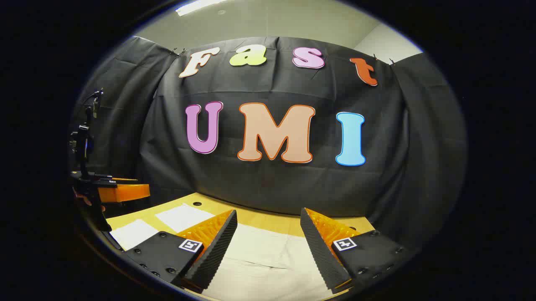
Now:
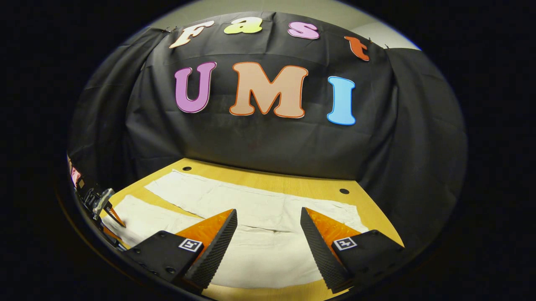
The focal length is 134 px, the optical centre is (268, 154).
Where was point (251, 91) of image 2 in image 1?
[258, 136]
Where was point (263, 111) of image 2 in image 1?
[270, 157]
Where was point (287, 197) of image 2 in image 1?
[291, 238]
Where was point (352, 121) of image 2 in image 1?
[362, 161]
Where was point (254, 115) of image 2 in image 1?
[261, 160]
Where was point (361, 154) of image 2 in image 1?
[371, 192]
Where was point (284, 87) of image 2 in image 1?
[291, 130]
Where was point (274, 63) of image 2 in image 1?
[281, 102]
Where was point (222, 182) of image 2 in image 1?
hidden
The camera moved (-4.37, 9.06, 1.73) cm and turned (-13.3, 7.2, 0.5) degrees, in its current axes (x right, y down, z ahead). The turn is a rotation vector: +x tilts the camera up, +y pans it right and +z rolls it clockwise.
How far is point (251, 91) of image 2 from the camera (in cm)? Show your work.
In image 1: (258, 136)
Lens distortion: too large to triangulate
Depth by eye ≈ 54.5 cm
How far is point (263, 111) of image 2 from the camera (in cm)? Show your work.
In image 1: (270, 157)
Lens distortion: too large to triangulate
Depth by eye ≈ 58.5 cm
